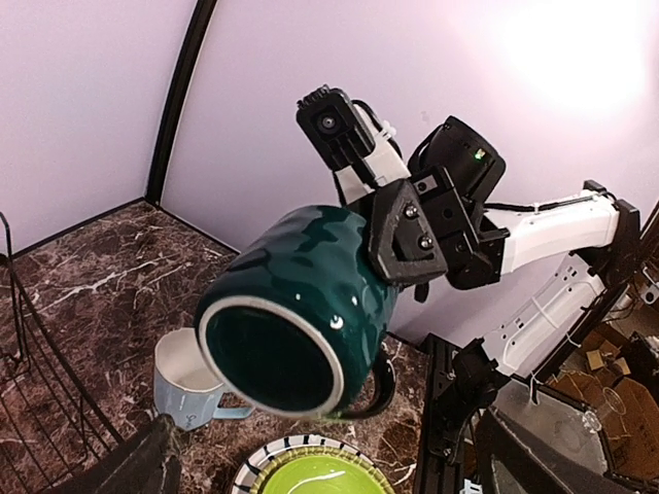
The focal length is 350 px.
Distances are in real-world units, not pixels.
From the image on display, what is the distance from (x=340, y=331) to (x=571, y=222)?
33.2cm

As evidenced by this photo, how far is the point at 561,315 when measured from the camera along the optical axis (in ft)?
1.32

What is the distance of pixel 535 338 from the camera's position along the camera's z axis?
421mm

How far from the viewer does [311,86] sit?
2.030 ft

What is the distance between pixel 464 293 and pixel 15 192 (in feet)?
2.79

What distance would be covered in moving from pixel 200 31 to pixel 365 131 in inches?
24.37

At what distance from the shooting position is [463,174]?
0.904 ft

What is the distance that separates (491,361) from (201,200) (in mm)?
680

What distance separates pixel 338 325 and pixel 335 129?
140 mm

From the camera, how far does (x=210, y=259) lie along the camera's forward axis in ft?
2.17

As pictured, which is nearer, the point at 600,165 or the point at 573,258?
the point at 573,258

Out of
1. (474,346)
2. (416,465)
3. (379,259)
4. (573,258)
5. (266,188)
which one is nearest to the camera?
(379,259)

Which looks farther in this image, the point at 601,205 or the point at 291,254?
the point at 601,205

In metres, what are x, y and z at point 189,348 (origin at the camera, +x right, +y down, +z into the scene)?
(-0.136, 0.104, 0.341)

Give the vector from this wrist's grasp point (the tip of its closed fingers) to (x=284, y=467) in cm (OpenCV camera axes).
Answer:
(-4.0, 17.6, 22.9)

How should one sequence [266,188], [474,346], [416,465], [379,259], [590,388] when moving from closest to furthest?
1. [379,259]
2. [416,465]
3. [474,346]
4. [266,188]
5. [590,388]

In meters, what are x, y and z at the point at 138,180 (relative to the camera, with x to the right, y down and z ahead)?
(-0.418, -0.155, 0.728)

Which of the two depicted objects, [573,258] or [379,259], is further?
[573,258]

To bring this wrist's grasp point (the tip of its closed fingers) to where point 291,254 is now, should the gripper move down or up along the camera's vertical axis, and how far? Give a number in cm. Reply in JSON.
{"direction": "up", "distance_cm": 5.1}

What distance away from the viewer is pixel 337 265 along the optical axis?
14.9 centimetres

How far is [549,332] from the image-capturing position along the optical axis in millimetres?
416

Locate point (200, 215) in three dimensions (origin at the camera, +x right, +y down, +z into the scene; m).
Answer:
(-0.286, -0.078, 0.803)

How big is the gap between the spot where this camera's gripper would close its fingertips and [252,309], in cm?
5.7

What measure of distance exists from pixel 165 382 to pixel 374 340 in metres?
0.24

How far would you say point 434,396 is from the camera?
555 millimetres

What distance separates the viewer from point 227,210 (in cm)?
77.4

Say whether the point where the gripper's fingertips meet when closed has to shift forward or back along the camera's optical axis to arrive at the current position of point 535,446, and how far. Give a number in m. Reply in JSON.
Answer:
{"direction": "back", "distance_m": 0.028}
